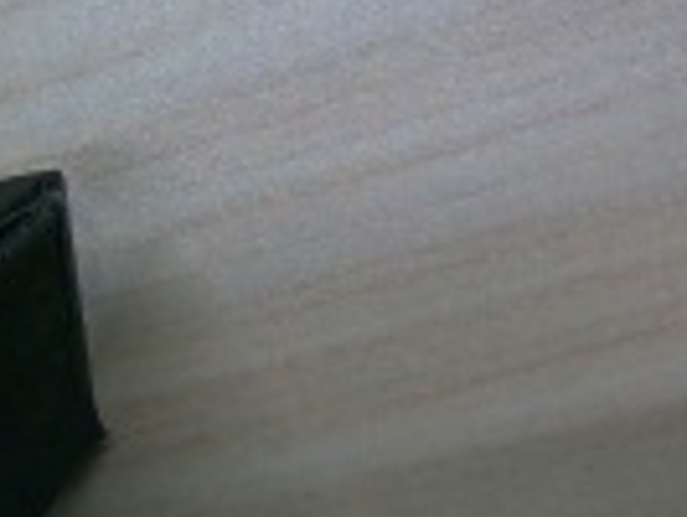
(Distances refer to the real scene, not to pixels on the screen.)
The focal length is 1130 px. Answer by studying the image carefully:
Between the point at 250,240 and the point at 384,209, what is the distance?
12 millimetres

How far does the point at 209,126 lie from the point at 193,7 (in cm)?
1.2

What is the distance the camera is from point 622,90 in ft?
0.33

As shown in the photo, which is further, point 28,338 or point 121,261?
point 121,261

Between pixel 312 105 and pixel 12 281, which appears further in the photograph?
pixel 312 105

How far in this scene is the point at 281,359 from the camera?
0.339ft

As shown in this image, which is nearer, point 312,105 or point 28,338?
point 28,338

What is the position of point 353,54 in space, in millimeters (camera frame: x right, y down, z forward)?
(1, -19, 105)

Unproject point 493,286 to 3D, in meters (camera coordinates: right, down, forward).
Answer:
(0.014, 0.003, 0.101)

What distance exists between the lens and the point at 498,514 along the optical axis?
9.9 cm

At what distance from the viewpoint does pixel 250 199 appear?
10.5 centimetres

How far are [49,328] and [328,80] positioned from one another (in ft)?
0.11

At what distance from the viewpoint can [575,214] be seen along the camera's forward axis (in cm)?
10.0

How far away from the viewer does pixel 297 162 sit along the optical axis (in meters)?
0.10

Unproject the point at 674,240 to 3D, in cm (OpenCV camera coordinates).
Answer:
(3.0, -0.2, 9.8)

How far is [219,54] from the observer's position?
0.11 m

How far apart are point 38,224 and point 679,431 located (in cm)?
5.5

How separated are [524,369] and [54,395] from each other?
39 millimetres

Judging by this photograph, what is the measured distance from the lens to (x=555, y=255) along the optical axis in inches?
3.94

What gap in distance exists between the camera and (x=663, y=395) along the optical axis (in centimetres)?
9.7

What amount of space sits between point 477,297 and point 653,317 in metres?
0.02
